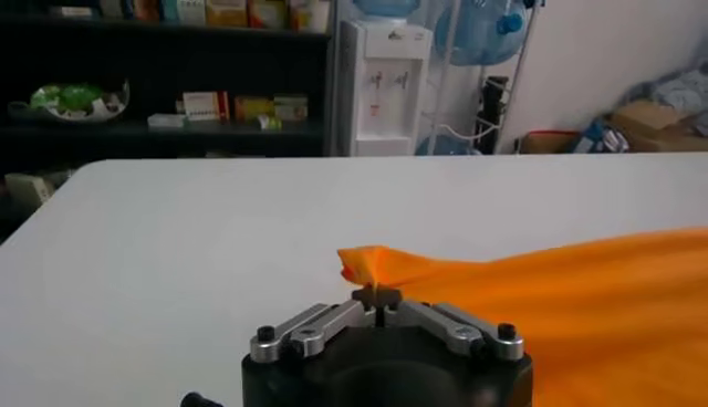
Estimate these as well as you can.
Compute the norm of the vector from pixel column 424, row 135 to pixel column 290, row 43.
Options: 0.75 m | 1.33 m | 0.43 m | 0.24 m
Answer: 0.75 m
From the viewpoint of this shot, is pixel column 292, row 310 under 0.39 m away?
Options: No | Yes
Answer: Yes
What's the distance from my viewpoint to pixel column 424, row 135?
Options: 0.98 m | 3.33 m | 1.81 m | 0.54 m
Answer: 1.81 m
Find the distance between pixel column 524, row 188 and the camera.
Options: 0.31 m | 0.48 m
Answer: 0.48 m
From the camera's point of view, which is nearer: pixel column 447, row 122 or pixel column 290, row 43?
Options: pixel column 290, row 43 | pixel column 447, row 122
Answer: pixel column 290, row 43
